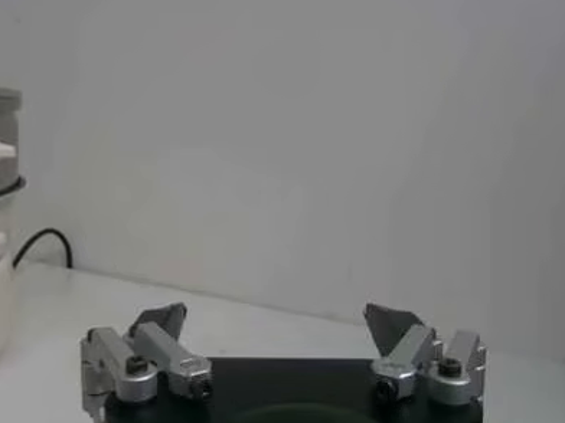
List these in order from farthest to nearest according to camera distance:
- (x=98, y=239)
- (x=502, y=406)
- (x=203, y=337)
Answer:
1. (x=98, y=239)
2. (x=203, y=337)
3. (x=502, y=406)

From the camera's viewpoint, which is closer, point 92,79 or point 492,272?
point 492,272

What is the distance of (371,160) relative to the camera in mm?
522

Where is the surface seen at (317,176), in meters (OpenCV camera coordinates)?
(0.039, -0.040, 0.538)

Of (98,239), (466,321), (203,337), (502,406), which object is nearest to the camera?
(502,406)

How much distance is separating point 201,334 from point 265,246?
134 millimetres

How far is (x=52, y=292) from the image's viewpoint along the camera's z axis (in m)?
0.542

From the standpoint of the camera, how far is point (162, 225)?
1.943 ft

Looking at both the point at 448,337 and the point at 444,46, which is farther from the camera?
the point at 448,337

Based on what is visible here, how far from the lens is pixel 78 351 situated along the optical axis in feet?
1.394

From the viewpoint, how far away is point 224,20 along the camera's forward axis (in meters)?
0.529

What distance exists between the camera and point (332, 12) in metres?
0.503

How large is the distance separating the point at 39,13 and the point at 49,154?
18.2cm

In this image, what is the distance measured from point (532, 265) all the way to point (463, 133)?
15.6cm

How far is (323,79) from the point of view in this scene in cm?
51.7

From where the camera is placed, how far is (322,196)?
540 mm

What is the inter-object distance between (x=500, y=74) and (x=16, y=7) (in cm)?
59.1

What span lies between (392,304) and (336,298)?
64mm

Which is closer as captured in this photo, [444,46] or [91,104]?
[444,46]

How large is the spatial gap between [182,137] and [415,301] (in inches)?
13.07

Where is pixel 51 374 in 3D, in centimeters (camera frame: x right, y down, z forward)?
(-19.3, 13.7, 38.4)

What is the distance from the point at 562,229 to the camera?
1.623 ft

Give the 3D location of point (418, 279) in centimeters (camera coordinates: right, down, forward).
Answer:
(15.0, 7.6, 53.5)
